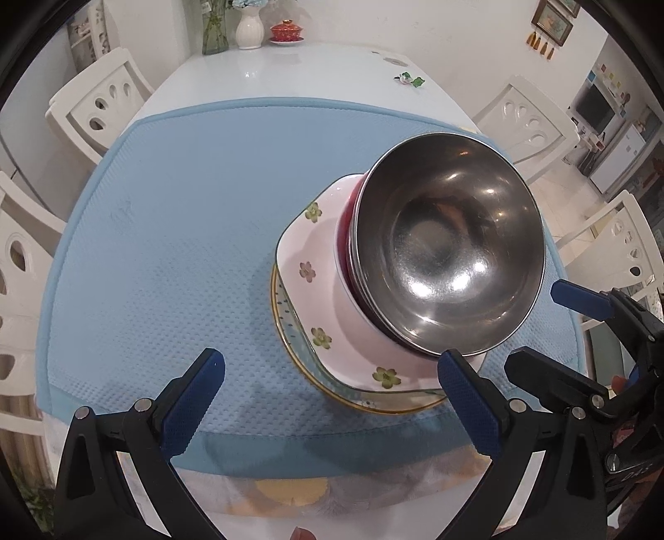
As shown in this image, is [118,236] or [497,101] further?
[497,101]

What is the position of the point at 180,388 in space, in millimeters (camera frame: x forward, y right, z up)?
(72, -52, -38)

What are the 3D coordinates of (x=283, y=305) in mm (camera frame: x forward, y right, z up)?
(179, -33, -20)

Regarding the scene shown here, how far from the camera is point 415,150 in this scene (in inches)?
4.47

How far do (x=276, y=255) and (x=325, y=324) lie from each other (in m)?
0.06

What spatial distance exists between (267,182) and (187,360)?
202mm

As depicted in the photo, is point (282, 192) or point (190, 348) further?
point (282, 192)

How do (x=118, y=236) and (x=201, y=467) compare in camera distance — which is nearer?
(x=201, y=467)

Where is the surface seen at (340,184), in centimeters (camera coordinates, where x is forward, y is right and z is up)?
(21.1, 0.9, 8.1)

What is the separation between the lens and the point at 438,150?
11.5cm

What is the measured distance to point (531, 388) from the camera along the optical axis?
74 mm

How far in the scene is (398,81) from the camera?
1.609 feet

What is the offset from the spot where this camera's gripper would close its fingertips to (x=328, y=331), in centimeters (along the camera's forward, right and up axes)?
(3.7, -0.1, -0.1)

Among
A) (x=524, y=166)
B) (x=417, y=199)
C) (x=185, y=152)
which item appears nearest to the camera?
(x=417, y=199)

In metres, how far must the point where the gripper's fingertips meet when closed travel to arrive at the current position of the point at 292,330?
0.05

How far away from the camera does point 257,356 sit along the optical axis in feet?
0.63

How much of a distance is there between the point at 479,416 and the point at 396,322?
59mm

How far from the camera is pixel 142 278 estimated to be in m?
0.20

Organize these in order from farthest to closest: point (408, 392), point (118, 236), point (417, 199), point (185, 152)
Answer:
point (185, 152) → point (118, 236) → point (408, 392) → point (417, 199)

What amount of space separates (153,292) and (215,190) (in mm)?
130

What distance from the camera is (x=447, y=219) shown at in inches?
5.38

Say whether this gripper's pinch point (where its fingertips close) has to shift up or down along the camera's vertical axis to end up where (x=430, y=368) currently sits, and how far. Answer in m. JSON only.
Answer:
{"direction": "down", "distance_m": 0.029}

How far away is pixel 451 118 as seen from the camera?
1.428 feet

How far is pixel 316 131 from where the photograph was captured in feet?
1.05

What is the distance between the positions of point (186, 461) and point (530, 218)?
11.92 inches

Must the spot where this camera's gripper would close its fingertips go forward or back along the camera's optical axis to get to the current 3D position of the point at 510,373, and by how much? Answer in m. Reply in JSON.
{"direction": "back", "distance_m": 0.045}

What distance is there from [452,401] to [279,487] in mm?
159
